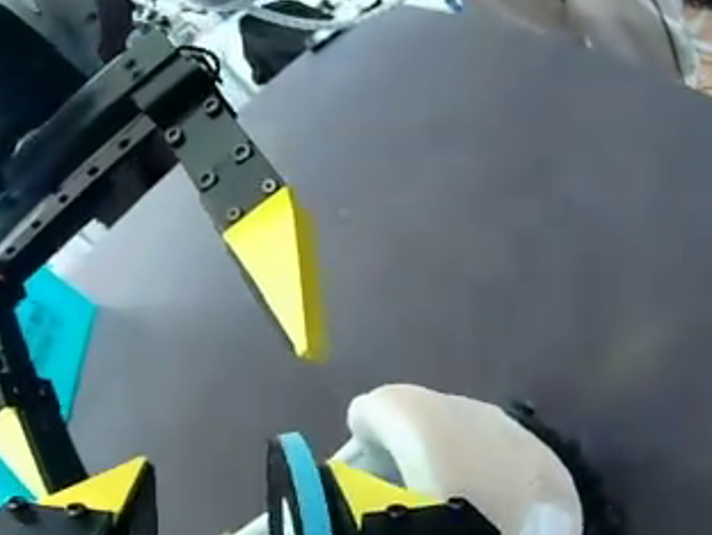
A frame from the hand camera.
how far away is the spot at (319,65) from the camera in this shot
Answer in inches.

It's about 28 in away.

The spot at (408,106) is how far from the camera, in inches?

It's about 18 in away.

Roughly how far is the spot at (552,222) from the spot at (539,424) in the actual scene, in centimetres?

The distance is about 12 cm.

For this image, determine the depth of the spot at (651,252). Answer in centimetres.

Somewhere near 21 cm.

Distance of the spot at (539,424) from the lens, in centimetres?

It's 20 cm away.

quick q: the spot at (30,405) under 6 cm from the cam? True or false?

false

